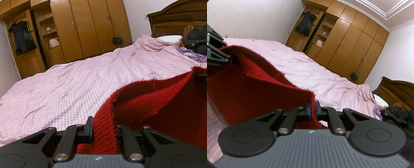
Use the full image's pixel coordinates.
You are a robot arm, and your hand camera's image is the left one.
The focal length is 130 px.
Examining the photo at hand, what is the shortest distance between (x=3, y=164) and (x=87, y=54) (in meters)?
2.79

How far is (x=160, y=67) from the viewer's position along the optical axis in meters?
0.71

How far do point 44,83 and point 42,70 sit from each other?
2329 millimetres

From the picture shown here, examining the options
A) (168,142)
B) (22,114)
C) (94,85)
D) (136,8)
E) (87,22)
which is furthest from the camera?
(87,22)

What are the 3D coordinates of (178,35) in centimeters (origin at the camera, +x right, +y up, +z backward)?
(90.8, 60.6, -127.0)

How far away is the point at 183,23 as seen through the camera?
116.1 cm

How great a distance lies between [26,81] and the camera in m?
1.17

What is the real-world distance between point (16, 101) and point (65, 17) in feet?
7.47

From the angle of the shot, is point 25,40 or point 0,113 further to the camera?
point 25,40

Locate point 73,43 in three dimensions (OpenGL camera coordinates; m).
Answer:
(-0.638, 0.870, -2.590)

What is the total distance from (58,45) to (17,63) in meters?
1.40

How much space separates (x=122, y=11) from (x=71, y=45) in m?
1.41

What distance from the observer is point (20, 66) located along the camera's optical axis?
114.73 inches

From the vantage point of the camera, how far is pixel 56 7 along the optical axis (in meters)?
2.24

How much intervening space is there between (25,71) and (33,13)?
1.60 m

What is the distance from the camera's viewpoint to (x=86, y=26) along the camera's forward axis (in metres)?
2.53

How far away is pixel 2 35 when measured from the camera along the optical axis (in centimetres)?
229.4

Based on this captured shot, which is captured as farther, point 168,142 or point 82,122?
point 82,122

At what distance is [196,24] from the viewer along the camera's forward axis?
979 millimetres

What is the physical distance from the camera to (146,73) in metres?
0.67

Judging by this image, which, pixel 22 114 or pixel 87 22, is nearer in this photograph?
pixel 22 114

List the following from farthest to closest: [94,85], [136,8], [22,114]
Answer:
1. [136,8]
2. [94,85]
3. [22,114]

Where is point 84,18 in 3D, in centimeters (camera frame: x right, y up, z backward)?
(-39.2, 142.7, -246.5)
